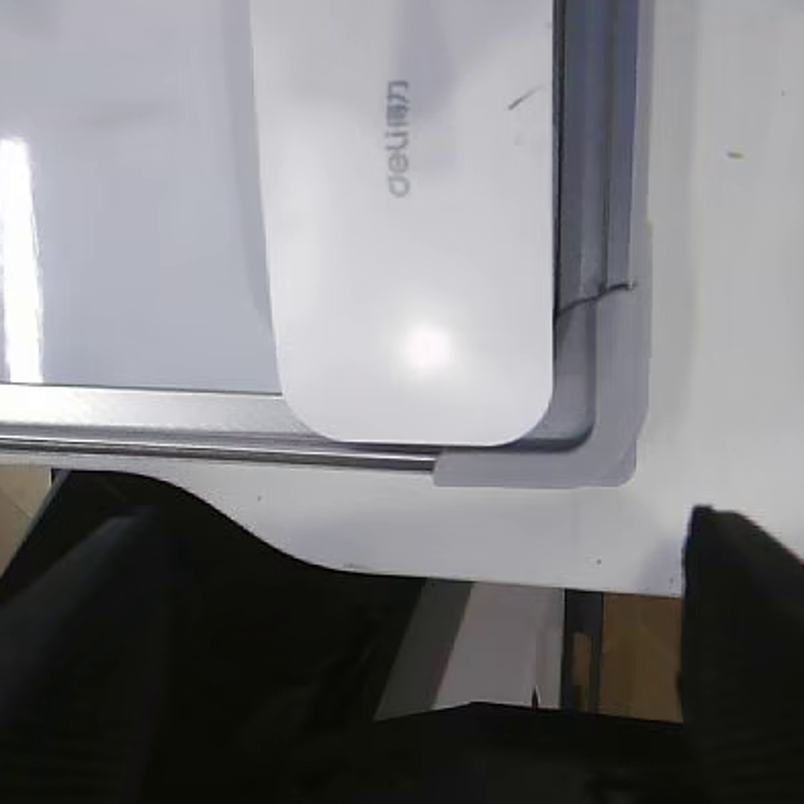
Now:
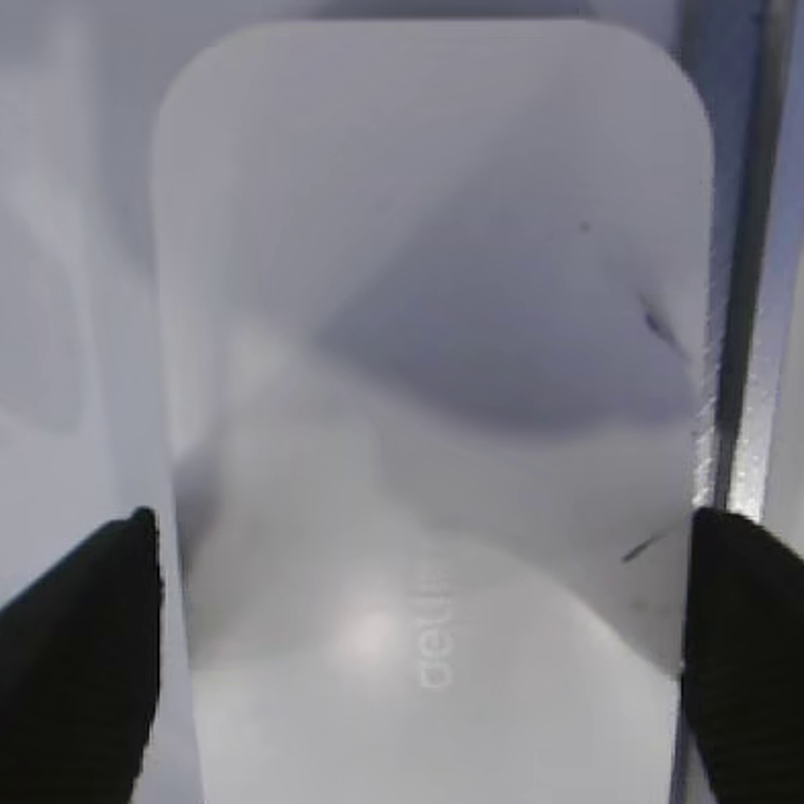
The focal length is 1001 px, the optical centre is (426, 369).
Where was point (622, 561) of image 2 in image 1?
[508, 109]
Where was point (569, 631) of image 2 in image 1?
[480, 161]
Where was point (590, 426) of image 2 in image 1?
[486, 21]
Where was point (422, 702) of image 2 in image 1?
[394, 213]
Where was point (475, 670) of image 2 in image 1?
[424, 189]
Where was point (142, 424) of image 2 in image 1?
[252, 104]
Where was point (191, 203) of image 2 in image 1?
out of view
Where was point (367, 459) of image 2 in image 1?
[360, 46]
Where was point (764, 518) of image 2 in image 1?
[663, 185]
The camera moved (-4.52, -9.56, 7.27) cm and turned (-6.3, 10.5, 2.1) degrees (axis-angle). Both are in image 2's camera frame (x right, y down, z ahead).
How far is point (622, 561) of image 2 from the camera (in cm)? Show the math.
Match in image 1: (508, 109)
Lens distortion: small
Without the rotation = (508, 109) rotated by (6.3, -10.5, -2.1) degrees = (311, -13)
Disparity in y = -13 − 561 = -574 px
Pixels from centre = -13 − 369 = -382 px
Depth = (focal length × move down − pixels from centre × move ahead) ÷ disparity = (1001 × (-9.56) − (-382) × 7.27) ÷ (-574) = (-9569.56 − (-2777.14)) ÷ (-574) = -6792.42 ÷ (-574) = 11.8 cm
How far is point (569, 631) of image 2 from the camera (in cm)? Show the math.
Match in image 1: (480, 161)
Lens distortion: small
Without the rotation = (480, 161) rotated by (6.3, -10.5, -2.1) degrees = (284, 42)
Disparity in y = 42 − 631 = -589 px
Pixels from centre = 42 − 369 = -327 px
Depth = (focal length × move down − pixels from centre × move ahead) ÷ disparity = (1001 × (-9.56) − (-327) × 7.27) ÷ (-589) = (-9569.56 − (-2377.29)) ÷ (-589) = -7192.27 ÷ (-589) = 12.2 cm
